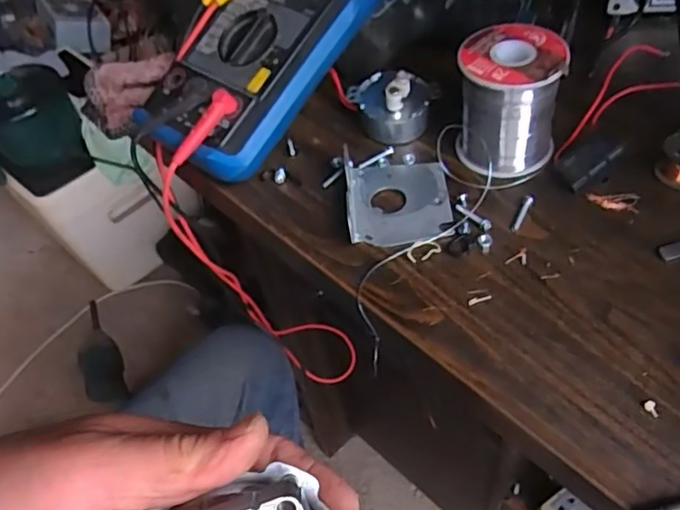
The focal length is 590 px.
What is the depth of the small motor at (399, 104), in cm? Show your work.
Opposite edges: (348, 94), (439, 94)
Actual size ≈ 6.2 cm
Apparent size = 439 − 348 = 91 px
Distance from the camera = focal length × actual size / apparent size = 590 × 6.2 / 91 = 40.2 cm
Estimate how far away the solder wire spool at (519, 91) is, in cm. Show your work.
Opposite edges: (514, 22), (514, 180)
Actual size ≈ 9.8 cm
Apparent size = 180 − 22 = 158 px
Distance from the camera = focal length × actual size / apparent size = 590 × 9.8 / 158 = 36.6 cm
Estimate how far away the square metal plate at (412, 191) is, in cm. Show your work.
Opposite edges: (346, 200), (450, 200)
Actual size ≈ 6.4 cm
Apparent size = 450 − 346 = 104 px
Distance from the camera = focal length × actual size / apparent size = 590 × 6.4 / 104 = 36.3 cm
